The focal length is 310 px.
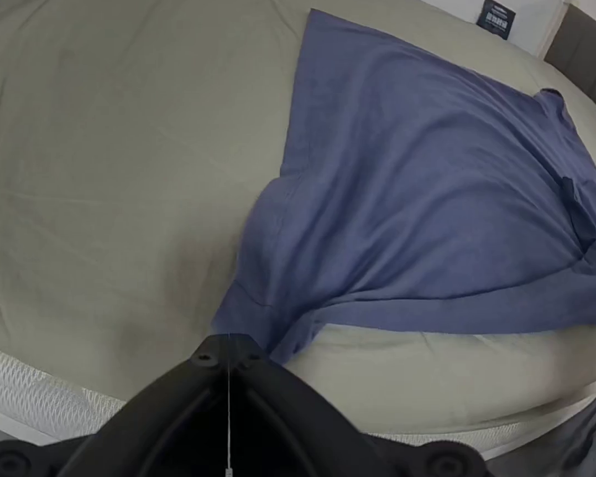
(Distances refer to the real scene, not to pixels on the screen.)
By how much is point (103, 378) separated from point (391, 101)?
1.221 feet

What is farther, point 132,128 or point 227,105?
point 227,105

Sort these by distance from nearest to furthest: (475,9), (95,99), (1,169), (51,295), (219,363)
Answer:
(219,363) < (51,295) < (1,169) < (95,99) < (475,9)

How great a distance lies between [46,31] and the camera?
10.93 inches

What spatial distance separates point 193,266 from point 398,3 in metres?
0.900

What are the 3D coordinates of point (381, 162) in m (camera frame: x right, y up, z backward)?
(0.076, 0.065, -0.271)

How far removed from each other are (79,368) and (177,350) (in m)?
0.056

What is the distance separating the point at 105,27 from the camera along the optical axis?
0.302 m

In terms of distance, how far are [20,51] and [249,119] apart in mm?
342

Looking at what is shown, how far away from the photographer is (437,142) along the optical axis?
1.013ft

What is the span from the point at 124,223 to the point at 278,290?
0.107 m

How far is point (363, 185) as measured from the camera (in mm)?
250

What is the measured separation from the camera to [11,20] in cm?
28.2

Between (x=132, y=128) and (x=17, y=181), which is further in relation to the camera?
(x=132, y=128)

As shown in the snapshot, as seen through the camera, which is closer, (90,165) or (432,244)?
(90,165)

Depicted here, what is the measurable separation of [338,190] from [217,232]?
10.0 cm

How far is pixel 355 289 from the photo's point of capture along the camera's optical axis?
0.664 ft

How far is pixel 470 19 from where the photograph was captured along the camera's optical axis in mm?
962

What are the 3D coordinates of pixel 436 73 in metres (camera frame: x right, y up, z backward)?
(0.222, 0.237, -0.411)

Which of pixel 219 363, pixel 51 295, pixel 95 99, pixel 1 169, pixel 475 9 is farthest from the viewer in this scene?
pixel 475 9

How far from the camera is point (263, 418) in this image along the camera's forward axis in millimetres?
77

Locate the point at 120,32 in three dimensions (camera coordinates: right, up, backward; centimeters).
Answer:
(-21.8, 26.6, -29.9)

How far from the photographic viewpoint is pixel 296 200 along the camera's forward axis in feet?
0.735
